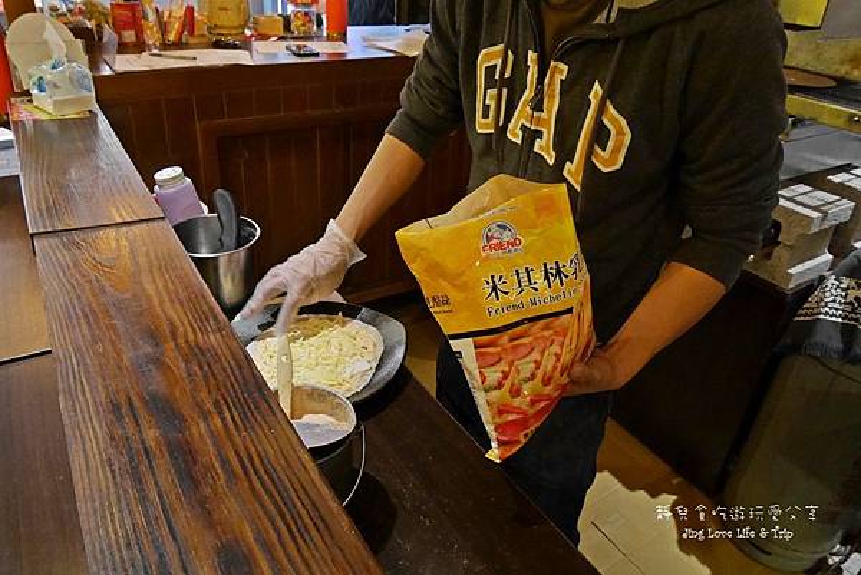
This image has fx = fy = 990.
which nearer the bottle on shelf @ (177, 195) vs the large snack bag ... The large snack bag
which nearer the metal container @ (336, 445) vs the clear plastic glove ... The metal container
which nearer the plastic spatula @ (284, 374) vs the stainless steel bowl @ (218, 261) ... The plastic spatula
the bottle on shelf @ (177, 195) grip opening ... 0.2 ft
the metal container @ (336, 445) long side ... 0.5 ft
